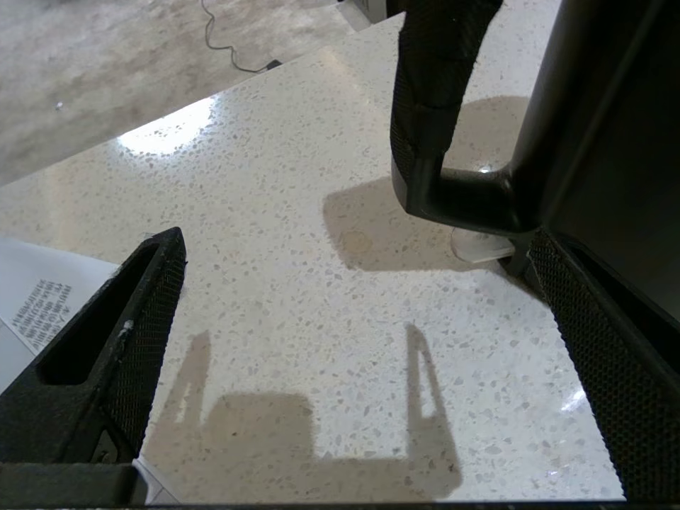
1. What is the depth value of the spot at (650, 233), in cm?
about 16.6 centimetres
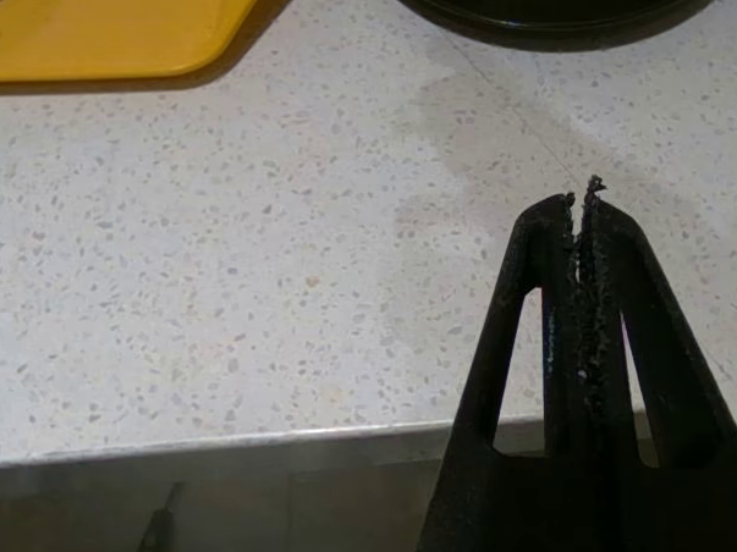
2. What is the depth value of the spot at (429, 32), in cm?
about 36.9 centimetres
